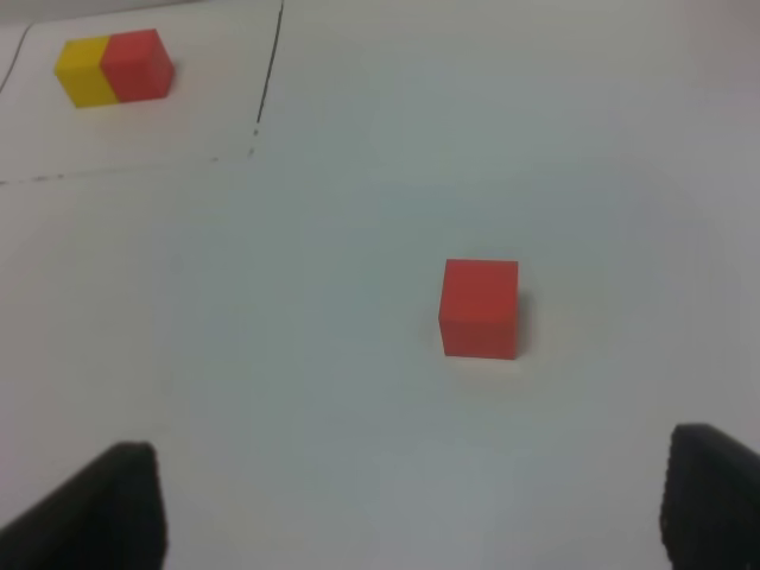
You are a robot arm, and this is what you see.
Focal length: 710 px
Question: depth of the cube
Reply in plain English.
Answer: The cube sits about 0.372 m away.

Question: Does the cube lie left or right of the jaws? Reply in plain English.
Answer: Right, judging by the image.

